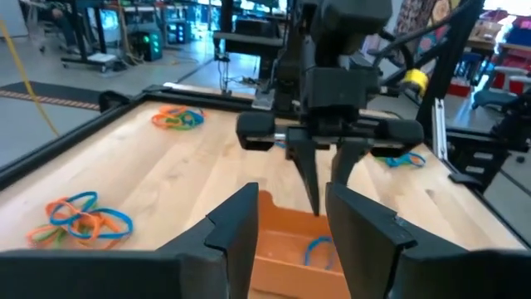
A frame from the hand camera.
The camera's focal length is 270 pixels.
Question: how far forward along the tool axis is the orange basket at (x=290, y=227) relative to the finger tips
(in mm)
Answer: I'd say 188 mm.

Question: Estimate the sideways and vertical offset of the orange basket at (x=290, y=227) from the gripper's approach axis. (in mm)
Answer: Move the gripper 18 mm to the right and 149 mm down.

